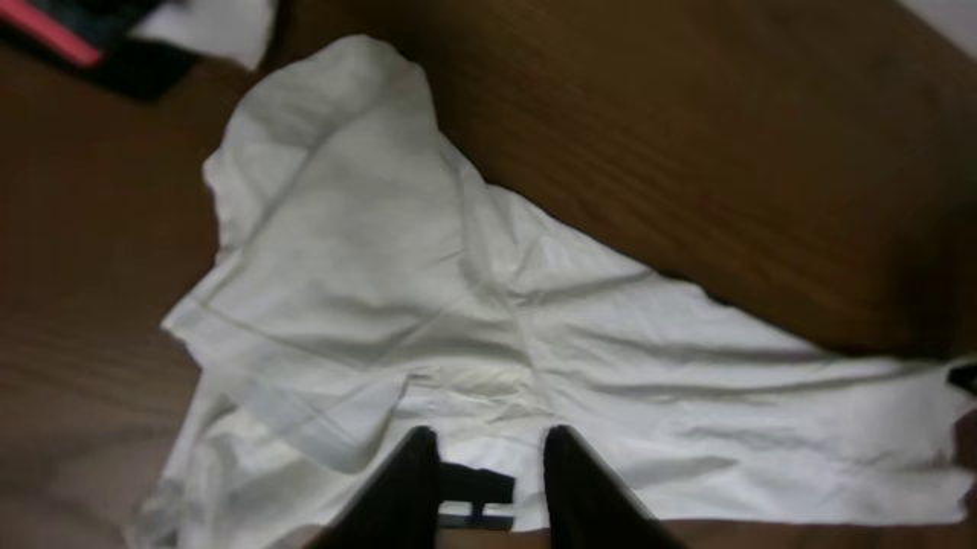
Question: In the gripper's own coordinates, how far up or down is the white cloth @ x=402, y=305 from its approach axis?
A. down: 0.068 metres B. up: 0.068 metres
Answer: A

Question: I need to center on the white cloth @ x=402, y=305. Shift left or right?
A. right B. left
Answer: B

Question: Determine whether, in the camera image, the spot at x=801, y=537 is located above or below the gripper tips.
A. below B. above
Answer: A

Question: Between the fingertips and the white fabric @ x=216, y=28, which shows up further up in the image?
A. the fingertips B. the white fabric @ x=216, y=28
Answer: B

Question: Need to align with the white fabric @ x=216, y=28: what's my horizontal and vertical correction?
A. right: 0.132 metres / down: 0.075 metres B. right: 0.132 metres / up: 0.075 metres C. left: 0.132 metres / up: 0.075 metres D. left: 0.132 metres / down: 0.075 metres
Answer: C

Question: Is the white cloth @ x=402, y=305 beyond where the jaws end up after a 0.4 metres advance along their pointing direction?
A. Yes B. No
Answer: B

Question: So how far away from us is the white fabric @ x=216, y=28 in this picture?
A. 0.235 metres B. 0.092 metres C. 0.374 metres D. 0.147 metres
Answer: A

